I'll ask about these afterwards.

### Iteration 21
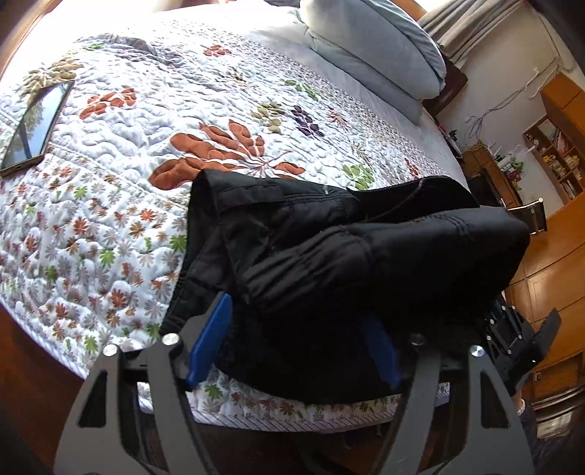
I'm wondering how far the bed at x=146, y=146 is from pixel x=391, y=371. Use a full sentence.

The direct distance between pixel x=391, y=371 and the bed at x=146, y=146 works out to 25.0 cm.

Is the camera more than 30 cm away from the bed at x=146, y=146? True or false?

False.


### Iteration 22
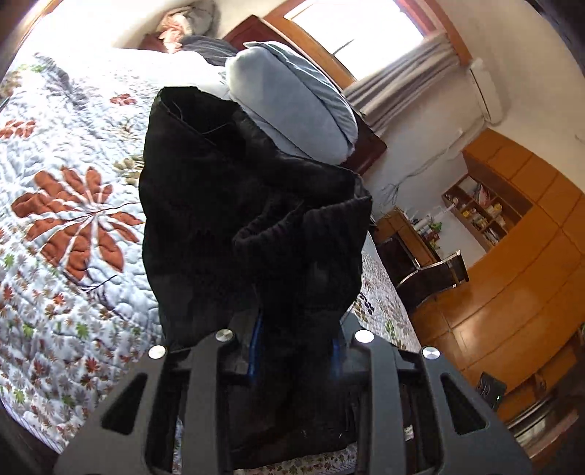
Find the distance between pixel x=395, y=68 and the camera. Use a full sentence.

The range from the camera to pixel x=395, y=68 is 148.7 cm.

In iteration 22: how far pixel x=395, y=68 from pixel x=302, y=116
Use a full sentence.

Pixel x=302, y=116 lies at a distance from pixel x=395, y=68 of about 150.7 cm.

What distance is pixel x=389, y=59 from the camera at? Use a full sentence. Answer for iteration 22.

Relative to the camera, pixel x=389, y=59 sits at a depth of 154.9 cm.

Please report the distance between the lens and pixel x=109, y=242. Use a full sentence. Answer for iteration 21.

The camera sees pixel x=109, y=242 at a depth of 11.9 cm.

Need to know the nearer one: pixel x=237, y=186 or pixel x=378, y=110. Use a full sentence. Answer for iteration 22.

Measured from the camera, the closer of pixel x=237, y=186 and pixel x=378, y=110 is pixel x=237, y=186.

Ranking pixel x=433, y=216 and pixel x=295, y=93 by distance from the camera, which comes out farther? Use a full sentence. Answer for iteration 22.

Ranking pixel x=433, y=216 and pixel x=295, y=93 by depth, the farther comes out as pixel x=433, y=216.

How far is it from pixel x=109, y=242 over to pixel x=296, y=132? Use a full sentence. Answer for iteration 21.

The distance of pixel x=109, y=242 from pixel x=296, y=132 is about 30.1 cm.

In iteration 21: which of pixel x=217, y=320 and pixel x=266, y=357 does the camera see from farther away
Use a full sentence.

Looking at pixel x=217, y=320 and pixel x=266, y=357, the one further back is pixel x=266, y=357.

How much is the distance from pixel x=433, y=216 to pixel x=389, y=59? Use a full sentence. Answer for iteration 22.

Pixel x=433, y=216 and pixel x=389, y=59 sit about 205.0 cm from each other.

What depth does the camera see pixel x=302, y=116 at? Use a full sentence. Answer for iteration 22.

The range from the camera to pixel x=302, y=116 is 89.8 cm.

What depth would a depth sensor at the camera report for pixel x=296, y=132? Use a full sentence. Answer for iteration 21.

Pixel x=296, y=132 appears at a camera distance of 32.7 cm.

